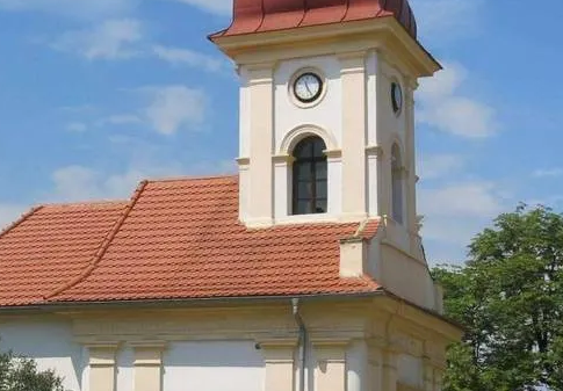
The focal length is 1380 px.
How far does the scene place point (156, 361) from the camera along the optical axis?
2633 centimetres

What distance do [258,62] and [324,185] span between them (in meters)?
2.97

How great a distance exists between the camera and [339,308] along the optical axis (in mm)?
25057

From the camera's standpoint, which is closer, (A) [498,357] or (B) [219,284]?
(B) [219,284]

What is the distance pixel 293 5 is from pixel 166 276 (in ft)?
20.3

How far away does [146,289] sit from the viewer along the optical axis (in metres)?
26.7

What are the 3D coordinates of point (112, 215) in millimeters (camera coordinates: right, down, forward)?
(-3805, 444, 30777)

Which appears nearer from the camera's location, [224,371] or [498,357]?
[224,371]

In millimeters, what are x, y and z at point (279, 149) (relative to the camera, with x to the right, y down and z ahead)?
(-51, -954, 28301)

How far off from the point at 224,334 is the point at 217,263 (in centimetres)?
171

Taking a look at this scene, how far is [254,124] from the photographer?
28.5m

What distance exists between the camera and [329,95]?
2811cm

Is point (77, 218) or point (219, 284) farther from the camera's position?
point (77, 218)

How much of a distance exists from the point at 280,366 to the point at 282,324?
773 mm

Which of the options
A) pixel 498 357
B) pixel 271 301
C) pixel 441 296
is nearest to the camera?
pixel 271 301

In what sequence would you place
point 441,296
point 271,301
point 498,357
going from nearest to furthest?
point 271,301
point 441,296
point 498,357

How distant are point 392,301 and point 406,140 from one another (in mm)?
5323

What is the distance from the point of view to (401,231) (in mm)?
28518

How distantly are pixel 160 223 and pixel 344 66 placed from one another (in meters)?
5.13

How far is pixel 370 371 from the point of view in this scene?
2544 centimetres

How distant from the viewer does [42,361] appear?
27425 millimetres

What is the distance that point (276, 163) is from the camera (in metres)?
28.3

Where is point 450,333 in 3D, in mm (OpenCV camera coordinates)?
(3667, 2995, 30202)
